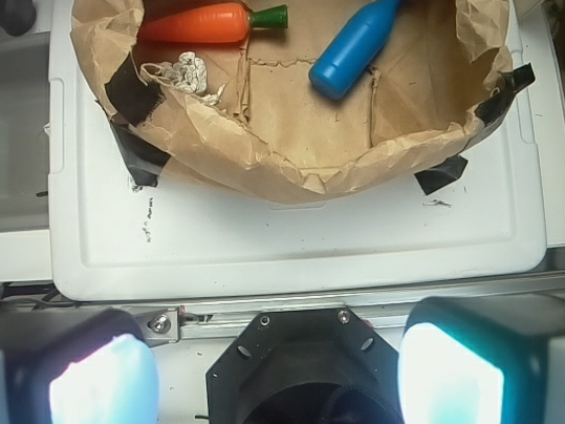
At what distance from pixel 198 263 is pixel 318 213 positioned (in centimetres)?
10.4

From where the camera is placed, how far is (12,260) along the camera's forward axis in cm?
27.6

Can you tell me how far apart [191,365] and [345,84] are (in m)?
0.26

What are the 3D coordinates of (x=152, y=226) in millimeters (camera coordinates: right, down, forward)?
(-105, 12, 276)

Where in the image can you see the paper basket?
(301, 167)

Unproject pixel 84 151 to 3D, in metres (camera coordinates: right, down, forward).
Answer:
(-0.166, -0.051, 0.276)

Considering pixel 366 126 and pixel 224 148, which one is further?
pixel 366 126

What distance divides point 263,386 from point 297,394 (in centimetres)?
2.9

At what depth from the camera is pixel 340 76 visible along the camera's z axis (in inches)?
10.29

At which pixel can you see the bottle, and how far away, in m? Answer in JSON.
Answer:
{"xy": [362, 39], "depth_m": 0.261}

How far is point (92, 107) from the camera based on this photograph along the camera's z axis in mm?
277

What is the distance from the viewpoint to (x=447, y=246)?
28.3 centimetres

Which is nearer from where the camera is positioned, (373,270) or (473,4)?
(473,4)

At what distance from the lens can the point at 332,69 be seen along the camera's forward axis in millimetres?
261

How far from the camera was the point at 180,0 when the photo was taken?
0.28m

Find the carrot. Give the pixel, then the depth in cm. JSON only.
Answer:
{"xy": [195, 24], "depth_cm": 26.6}

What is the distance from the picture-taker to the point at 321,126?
28.7 centimetres

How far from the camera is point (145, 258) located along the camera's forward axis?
0.899ft

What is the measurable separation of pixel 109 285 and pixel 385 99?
0.27m
